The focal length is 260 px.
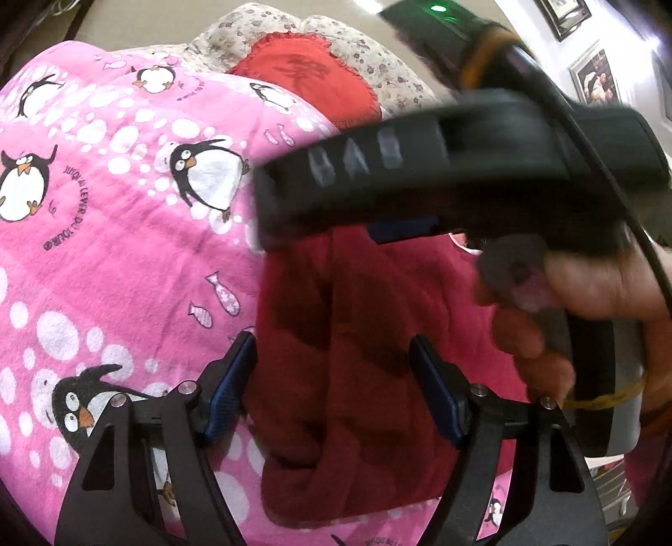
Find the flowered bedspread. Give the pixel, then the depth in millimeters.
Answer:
(378,55), 609 millimeters

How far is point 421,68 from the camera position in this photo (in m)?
0.710

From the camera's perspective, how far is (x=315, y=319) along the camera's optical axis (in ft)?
0.411

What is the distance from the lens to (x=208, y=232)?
12.4cm

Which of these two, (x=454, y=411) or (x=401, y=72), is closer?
(x=454, y=411)

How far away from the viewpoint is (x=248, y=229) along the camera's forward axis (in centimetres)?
14.2

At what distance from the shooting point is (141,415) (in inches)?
2.22

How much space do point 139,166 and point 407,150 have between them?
5.37 inches

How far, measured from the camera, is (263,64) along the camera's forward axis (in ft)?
1.488

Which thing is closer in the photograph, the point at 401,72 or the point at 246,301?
the point at 246,301

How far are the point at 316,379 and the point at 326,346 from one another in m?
0.018

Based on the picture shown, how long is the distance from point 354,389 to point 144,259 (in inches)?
4.33

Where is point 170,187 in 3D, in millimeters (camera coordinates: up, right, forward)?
(48, -87, 114)

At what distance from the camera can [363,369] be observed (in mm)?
114

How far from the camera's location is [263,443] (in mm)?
92

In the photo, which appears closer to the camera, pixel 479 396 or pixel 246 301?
pixel 479 396

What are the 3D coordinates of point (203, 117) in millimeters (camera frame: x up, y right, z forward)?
(107, -87, 135)

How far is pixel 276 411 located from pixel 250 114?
0.197 meters
